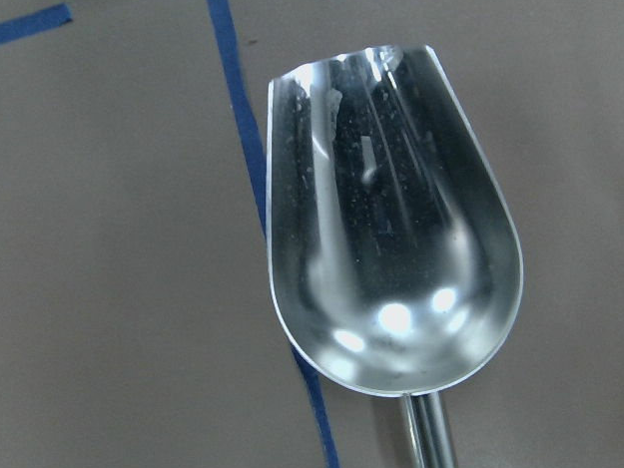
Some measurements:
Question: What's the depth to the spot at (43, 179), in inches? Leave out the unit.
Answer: 9.2

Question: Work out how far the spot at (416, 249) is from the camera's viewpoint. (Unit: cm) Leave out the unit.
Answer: 21.5

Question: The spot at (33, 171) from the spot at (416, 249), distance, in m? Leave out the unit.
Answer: 0.194

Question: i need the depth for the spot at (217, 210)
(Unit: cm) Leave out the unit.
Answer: 22.8

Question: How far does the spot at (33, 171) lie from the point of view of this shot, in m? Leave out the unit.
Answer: 0.233

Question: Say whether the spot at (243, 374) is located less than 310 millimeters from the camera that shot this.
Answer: Yes.

